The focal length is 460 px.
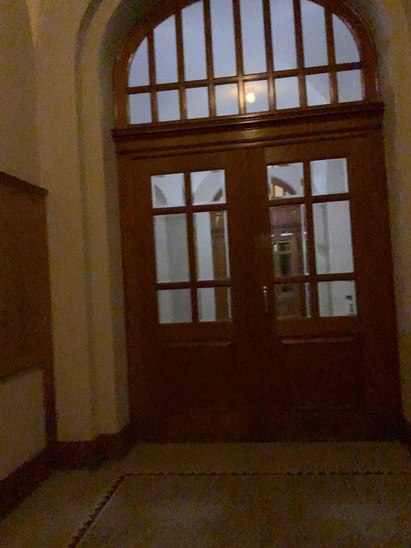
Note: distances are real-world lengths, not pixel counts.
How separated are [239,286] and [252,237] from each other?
17.8 inches

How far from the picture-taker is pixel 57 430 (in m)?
3.60

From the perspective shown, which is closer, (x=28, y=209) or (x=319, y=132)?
(x=28, y=209)

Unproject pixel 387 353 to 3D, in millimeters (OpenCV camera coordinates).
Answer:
(1558, 726, 3879)

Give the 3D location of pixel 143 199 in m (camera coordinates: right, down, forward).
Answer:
(-0.56, -0.63, 4.19)

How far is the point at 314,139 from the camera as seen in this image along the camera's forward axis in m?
4.00

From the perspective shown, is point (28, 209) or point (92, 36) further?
point (92, 36)

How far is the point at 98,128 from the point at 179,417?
267 cm

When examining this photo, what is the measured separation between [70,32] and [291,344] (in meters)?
3.23

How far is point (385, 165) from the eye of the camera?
3857 mm

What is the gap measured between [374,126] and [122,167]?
2.25m

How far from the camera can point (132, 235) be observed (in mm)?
4172

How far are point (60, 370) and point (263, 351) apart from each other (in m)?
1.72

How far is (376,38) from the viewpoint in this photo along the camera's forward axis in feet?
11.9

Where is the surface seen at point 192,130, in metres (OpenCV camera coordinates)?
(-0.11, -1.24, 4.11)

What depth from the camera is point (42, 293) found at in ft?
11.9

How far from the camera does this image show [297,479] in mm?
3215

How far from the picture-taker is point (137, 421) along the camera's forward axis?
4117mm

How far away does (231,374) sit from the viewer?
4.05 meters

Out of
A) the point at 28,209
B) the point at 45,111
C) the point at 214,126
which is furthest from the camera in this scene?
the point at 214,126

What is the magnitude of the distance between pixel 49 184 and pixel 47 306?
999mm

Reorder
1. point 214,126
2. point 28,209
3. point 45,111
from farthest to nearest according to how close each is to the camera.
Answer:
point 214,126 > point 45,111 > point 28,209

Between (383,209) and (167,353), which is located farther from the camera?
(167,353)
